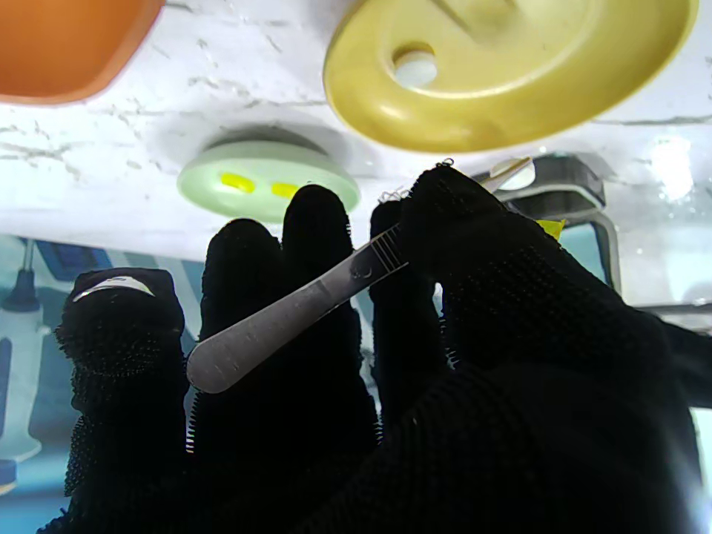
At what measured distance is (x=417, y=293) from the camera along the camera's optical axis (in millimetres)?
118

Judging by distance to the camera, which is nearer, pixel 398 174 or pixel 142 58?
pixel 142 58

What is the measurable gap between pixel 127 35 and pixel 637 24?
13.2cm

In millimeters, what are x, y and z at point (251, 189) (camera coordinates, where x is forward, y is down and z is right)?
(246, -47, -64)

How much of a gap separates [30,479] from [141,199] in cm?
42.5

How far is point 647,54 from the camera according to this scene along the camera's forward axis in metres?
0.119

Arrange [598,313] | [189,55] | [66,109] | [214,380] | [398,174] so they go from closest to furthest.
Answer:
[598,313], [214,380], [189,55], [66,109], [398,174]

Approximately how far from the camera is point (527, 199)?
0.768ft

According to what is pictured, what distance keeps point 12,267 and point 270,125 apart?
0.539 meters

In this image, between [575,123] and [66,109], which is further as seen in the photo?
[66,109]

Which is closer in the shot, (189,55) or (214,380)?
(214,380)

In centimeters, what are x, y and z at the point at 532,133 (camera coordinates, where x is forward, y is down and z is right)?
(16.1, -5.2, 6.9)

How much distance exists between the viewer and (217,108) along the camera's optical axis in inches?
6.85

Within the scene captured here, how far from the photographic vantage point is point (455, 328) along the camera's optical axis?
6.8 centimetres

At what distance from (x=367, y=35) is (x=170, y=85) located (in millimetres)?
87

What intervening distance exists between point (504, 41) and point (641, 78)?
0.042 m

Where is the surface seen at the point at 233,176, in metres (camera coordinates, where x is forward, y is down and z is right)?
(0.233, -0.053, -0.071)

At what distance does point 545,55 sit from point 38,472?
64.6cm

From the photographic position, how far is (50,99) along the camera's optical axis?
103 millimetres

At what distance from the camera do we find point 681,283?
54.2cm

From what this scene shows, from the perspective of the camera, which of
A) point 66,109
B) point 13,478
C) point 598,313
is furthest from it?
point 13,478

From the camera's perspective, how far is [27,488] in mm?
464

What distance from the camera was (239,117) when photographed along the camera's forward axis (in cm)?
18.0
